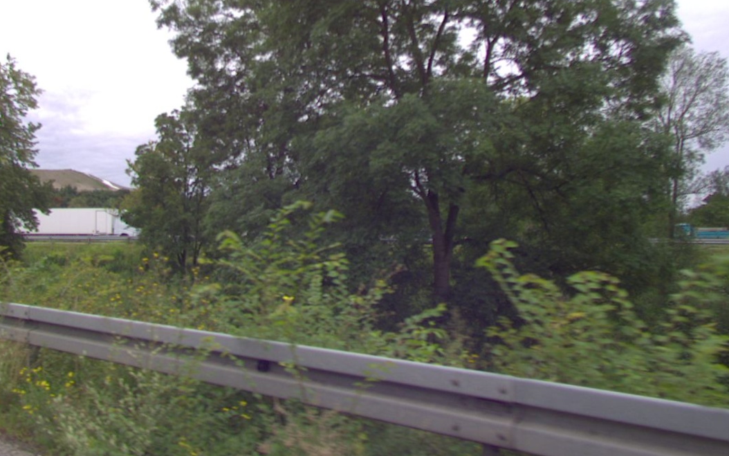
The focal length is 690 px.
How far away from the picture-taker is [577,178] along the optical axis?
622 inches

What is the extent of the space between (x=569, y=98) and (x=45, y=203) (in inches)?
1065

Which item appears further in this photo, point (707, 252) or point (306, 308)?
point (306, 308)

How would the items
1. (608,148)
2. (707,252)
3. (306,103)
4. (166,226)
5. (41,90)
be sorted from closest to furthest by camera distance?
(707,252) < (608,148) < (306,103) < (41,90) < (166,226)

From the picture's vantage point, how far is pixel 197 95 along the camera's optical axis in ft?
78.6

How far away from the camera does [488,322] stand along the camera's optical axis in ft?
54.8

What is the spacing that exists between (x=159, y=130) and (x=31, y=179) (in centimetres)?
1160

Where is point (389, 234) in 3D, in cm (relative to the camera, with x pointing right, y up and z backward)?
(48, -13, -1404)

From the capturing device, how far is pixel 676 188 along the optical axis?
1458 centimetres

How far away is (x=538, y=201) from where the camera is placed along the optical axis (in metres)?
19.1

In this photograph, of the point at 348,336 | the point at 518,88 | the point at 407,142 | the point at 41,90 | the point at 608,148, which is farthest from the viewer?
the point at 348,336

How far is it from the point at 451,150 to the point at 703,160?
5305 mm

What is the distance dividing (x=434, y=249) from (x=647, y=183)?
5.13 meters

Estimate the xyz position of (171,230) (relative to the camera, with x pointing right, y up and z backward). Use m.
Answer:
(-12.29, -0.20, -42.88)

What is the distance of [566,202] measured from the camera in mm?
17037

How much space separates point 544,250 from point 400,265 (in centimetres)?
486

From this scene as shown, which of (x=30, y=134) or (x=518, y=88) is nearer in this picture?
(x=518, y=88)

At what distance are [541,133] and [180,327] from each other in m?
37.8

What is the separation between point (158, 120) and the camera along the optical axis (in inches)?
1672

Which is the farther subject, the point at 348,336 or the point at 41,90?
the point at 348,336

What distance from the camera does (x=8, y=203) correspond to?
104ft

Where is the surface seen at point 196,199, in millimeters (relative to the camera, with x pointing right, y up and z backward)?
(-10604, 1727, -42515)

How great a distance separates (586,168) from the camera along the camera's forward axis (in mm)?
14971
